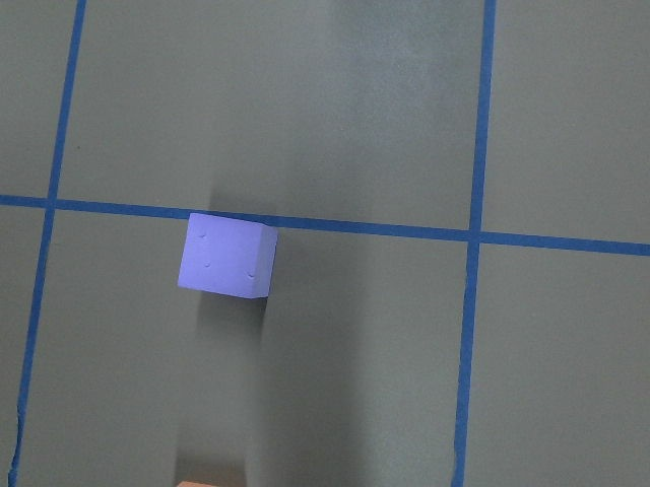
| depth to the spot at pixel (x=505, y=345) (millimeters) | 399 |
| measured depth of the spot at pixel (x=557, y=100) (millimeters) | 413 |
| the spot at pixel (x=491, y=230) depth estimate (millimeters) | 409 |
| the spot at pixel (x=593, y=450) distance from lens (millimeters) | 384 |
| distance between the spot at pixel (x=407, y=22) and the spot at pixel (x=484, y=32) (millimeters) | 71 |
